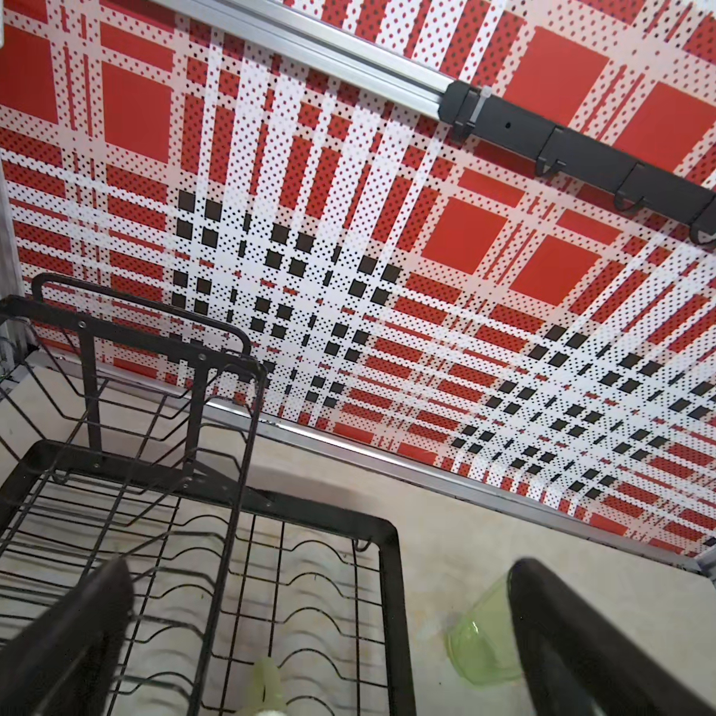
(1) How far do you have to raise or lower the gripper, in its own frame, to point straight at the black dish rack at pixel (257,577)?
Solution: Go 31.4 centimeters down.
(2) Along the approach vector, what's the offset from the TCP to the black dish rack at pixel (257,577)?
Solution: Estimated 22.6 centimeters.
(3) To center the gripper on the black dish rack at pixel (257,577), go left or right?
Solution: Left, no doubt.
